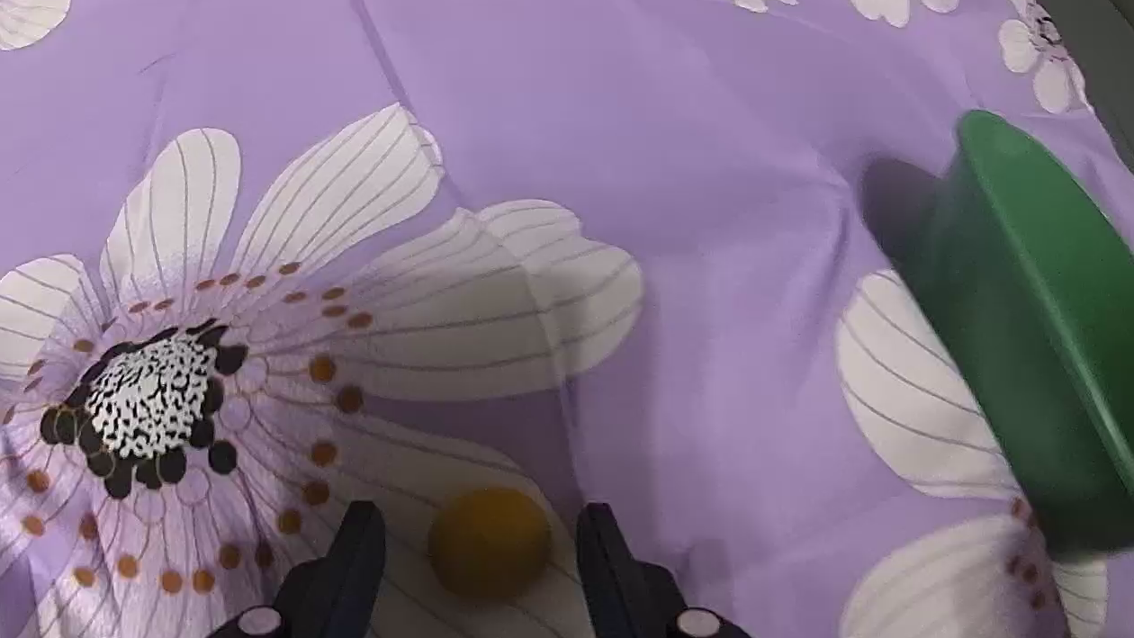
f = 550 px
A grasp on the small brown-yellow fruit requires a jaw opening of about 1.1 in.
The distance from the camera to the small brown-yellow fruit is 4.3 in.
